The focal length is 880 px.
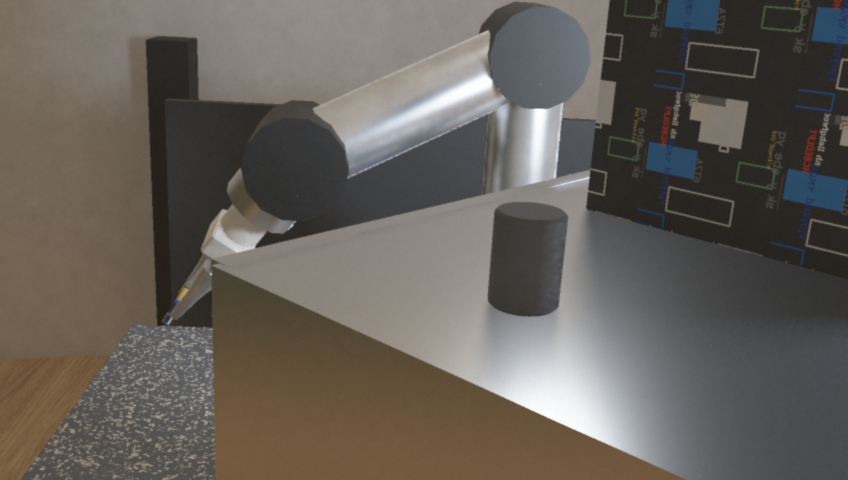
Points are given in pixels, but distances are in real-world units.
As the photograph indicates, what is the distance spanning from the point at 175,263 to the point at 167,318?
0.51 meters

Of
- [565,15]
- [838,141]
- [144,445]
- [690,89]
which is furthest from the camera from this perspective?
[144,445]

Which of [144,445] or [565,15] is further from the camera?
[144,445]

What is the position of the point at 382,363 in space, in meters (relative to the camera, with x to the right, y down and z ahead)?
(-0.013, 0.040, 0.282)

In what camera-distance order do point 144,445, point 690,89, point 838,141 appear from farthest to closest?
point 144,445 → point 690,89 → point 838,141

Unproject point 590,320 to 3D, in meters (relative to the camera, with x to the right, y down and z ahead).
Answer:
(0.058, 0.028, 0.307)

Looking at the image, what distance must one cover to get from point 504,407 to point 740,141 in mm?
201

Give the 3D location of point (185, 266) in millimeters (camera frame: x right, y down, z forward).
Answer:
(-396, 44, 1459)

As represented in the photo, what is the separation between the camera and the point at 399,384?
27.8 centimetres

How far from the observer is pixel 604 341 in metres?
0.29

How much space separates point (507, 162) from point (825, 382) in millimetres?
663

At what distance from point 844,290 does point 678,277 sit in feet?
0.21

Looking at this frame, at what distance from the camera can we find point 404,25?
122.10 inches

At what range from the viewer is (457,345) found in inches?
11.05

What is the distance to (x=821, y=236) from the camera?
1.212 ft

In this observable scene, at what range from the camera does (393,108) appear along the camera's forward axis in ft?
2.82

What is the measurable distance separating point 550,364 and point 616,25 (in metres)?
0.21

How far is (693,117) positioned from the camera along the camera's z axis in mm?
400

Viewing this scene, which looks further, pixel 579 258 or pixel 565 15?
pixel 565 15

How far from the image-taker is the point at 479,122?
1.40 m

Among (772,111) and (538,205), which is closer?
(538,205)

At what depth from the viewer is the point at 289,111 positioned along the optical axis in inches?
33.53

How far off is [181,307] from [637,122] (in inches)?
25.48
